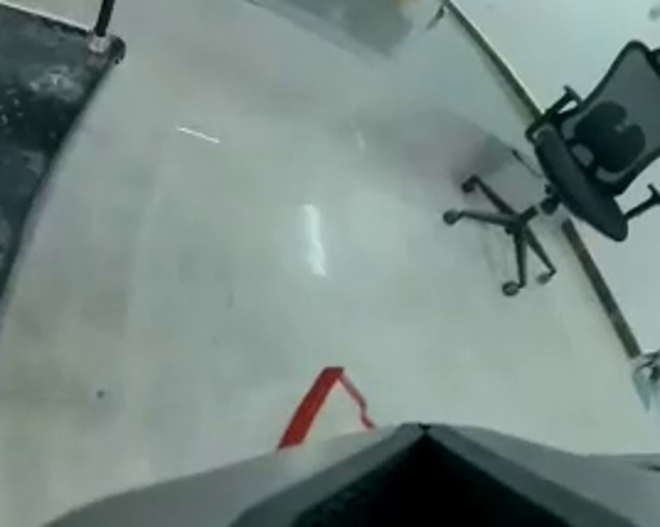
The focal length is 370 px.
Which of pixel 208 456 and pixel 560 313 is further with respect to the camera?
pixel 560 313

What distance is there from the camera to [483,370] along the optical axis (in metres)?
1.086

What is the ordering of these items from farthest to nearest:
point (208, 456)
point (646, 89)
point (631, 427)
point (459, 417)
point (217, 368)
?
point (631, 427)
point (646, 89)
point (459, 417)
point (217, 368)
point (208, 456)

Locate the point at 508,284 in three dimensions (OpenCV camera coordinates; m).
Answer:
(0.699, 0.091, 1.356)

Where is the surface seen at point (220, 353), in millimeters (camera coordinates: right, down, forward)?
(-229, 185, 782)

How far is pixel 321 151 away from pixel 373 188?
0.752 feet

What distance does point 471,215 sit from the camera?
142.2 centimetres

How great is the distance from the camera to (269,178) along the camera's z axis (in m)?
1.119

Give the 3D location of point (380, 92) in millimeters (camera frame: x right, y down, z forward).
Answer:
(177, -674, 1373)

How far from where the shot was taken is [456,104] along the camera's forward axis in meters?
1.546

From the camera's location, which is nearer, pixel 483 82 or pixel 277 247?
pixel 277 247

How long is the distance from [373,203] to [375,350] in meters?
0.555

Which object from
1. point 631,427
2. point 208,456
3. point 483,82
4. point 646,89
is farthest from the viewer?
point 483,82

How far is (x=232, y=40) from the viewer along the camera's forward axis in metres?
1.184

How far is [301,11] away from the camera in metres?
1.250

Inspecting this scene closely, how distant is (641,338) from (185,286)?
223.3 centimetres

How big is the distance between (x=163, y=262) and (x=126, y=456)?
15.79 inches

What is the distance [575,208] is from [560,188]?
85 mm

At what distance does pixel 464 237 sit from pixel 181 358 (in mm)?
1146

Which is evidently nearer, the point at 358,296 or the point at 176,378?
the point at 176,378

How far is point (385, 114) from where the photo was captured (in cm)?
146.1

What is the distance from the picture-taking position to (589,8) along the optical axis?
2.130 meters

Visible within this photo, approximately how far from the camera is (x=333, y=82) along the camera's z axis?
1.334 meters
